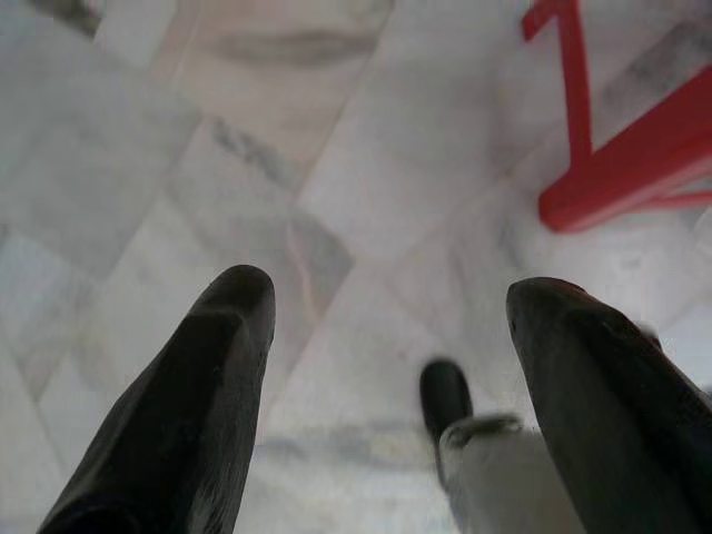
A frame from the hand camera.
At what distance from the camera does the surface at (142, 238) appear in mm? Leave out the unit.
711
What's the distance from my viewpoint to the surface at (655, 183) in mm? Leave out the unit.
443
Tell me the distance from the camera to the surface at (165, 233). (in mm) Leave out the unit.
705
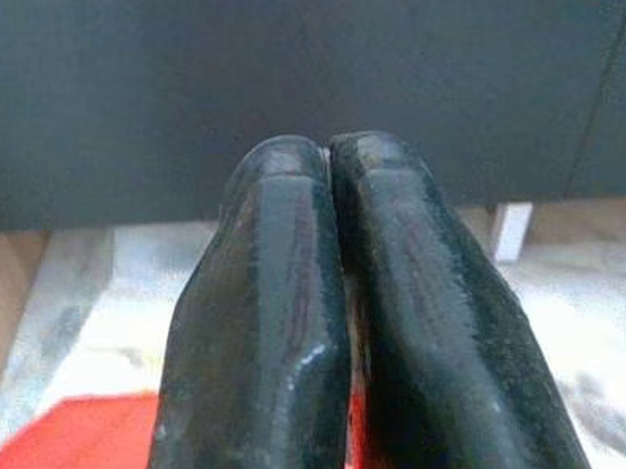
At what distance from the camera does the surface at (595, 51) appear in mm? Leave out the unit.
681
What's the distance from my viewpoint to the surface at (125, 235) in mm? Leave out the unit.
1112
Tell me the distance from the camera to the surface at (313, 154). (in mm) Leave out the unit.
84
